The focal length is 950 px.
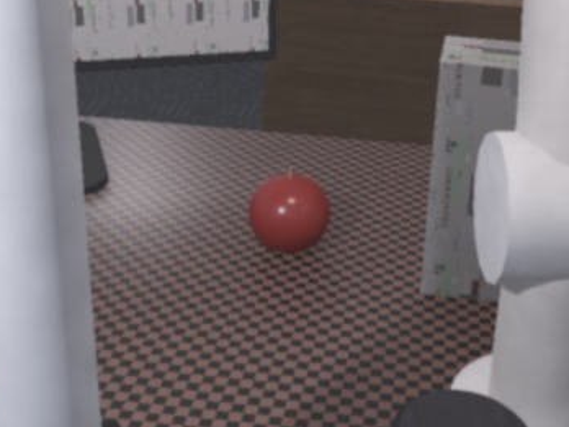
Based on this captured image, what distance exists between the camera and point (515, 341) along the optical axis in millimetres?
555

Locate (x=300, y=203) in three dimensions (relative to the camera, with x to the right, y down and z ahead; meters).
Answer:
(0.013, -0.008, 0.792)

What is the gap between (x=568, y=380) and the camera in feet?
1.807

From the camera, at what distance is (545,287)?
1.732ft

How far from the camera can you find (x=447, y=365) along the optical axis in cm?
68.8

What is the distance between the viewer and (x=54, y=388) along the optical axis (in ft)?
1.297

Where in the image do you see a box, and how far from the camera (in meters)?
(458, 138), 0.705 meters

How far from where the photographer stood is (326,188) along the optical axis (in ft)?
3.092

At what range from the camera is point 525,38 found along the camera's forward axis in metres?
0.508

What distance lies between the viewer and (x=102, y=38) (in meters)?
0.940
